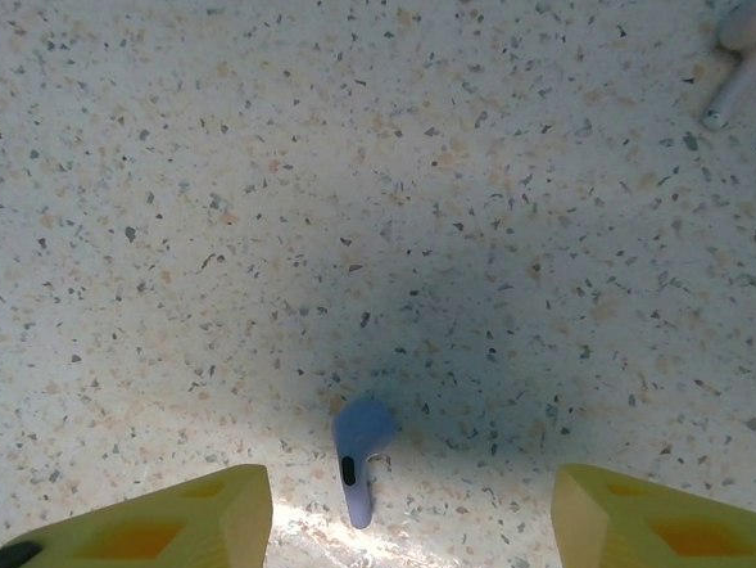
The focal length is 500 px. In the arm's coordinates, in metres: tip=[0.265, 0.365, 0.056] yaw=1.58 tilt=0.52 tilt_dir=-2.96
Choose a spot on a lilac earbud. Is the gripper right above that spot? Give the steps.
Lilac earbud: pixel (366, 427)
Spot straight below the gripper: (425, 440)
Error right in the picture ≈ -0.014 m
Error up in the picture ≈ 0.005 m
Picture right, in the arm's axes = (cos(yaw), sin(yaw)) = (cos(1.58), sin(1.58)) = (-0.009, 1.000)
Picture up, in the arm's axes = (-sin(yaw), cos(yaw)) = (-1.000, -0.009)
Move = error right * picture right + error up * picture up = -0.014 * (-0.009, 1.000) + 0.005 * (-1.000, -0.009) = (-0.005, -0.014) m
Goal = tip + move = (0.265, 0.365) + (-0.005, -0.014) = (0.260, 0.351) m
Length of the move = sqrt((-0.005)^2 + (-0.014)^2) = 0.015 m
Lined up (within 0.02 m)? 0.015 < 0.02, so yes
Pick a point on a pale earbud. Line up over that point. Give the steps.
Pale earbud: pixel (751, 31)
Spot straight below the gripper: (425, 440)
Error right in the picture ≈ 0.080 m
Error up in the picture ≈ 0.100 m
Picture right, in the arm's axes = (cos(yaw), sin(yaw)) = (cos(1.58), sin(1.58)) = (-0.009, 1.000)
Picture up, in the arm's axes = (-sin(yaw), cos(yaw)) = (-1.000, -0.009)
Move = error right * picture right + error up * picture up = 0.080 * (-0.009, 1.000) + 0.100 * (-1.000, -0.009) = (-0.101, 0.079) m
Goal = tip + move = (0.265, 0.365) + (-0.101, 0.079) = (0.164, 0.444) m
Length of the move = sqrt((-0.101)^2 + 0.079^2) = 0.128 m
Lined up already (within 0.02 m)? 0.128 >= 0.02, so no
